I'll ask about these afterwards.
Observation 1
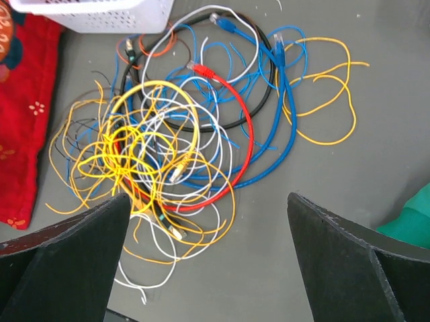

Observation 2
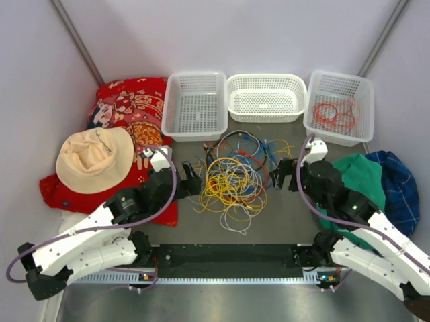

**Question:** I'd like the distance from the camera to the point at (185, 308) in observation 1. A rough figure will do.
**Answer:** Approx. 337 millimeters

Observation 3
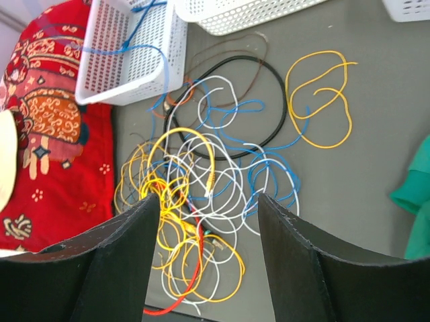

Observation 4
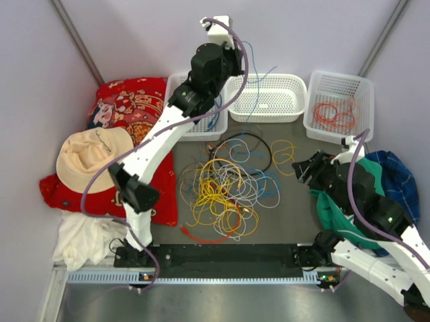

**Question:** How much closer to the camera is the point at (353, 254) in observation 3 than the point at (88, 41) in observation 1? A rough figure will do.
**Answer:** 421 millimeters

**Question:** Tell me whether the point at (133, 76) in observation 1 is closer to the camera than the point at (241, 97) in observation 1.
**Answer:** No

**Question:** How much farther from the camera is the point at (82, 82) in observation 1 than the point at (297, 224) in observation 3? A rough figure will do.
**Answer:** 374 millimeters

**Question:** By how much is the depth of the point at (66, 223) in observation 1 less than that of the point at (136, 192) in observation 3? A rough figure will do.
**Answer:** 467 millimeters

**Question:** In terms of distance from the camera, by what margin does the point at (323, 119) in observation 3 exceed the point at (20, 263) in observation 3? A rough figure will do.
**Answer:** Approx. 361 millimeters

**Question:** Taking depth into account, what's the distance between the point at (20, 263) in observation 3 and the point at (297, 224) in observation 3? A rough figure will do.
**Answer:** Approx. 84 millimeters

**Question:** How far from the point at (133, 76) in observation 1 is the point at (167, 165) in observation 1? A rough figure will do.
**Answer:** Approx. 178 millimeters

